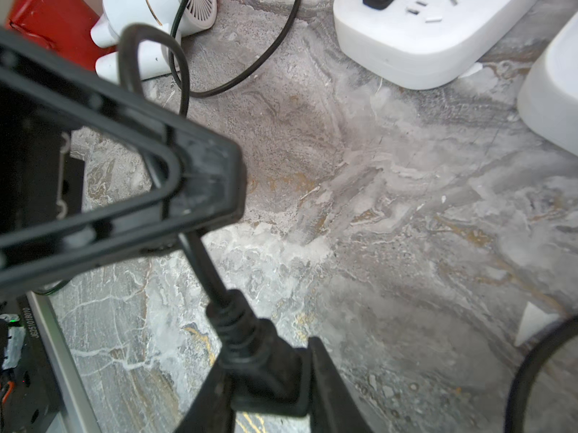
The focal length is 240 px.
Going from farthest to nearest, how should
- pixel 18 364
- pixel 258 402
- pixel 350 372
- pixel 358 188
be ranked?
1. pixel 18 364
2. pixel 358 188
3. pixel 350 372
4. pixel 258 402

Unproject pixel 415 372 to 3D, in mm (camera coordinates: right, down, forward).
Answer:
(61, 70, 122)

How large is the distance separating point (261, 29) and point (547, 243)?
263 millimetres

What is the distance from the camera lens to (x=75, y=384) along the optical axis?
0.197m

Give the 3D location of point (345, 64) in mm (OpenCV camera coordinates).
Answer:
(43, -109, 188)

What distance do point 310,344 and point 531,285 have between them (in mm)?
106

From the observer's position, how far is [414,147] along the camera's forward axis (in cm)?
15.2

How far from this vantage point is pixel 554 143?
0.127 m

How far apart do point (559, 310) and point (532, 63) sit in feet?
0.398

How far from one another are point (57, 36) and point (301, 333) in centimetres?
40.8

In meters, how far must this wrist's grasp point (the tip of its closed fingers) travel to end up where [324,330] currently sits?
0.053

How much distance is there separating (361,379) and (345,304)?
35mm

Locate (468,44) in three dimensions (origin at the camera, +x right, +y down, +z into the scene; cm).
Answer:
(9.7, -8.7, 13.7)

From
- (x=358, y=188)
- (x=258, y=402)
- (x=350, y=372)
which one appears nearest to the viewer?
(x=258, y=402)

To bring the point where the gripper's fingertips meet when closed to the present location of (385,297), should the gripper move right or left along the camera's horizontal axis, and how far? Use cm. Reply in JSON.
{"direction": "right", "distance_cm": 5.7}

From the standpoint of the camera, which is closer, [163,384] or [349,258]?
[349,258]

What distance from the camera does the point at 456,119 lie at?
0.148 meters

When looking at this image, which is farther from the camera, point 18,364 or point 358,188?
point 18,364

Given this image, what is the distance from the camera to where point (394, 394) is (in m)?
0.123

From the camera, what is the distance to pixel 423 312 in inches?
5.02

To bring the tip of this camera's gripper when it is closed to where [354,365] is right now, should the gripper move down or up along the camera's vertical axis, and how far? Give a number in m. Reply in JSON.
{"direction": "down", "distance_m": 0.024}

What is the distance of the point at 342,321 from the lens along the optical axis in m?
0.139

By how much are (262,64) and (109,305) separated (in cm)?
24.8

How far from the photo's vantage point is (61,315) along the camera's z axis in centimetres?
23.0

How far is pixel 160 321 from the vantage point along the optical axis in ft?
0.605

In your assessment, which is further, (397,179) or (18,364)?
(18,364)

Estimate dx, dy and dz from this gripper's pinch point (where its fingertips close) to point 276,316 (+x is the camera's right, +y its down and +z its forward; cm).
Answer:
(-0.3, 0.9, 5.7)
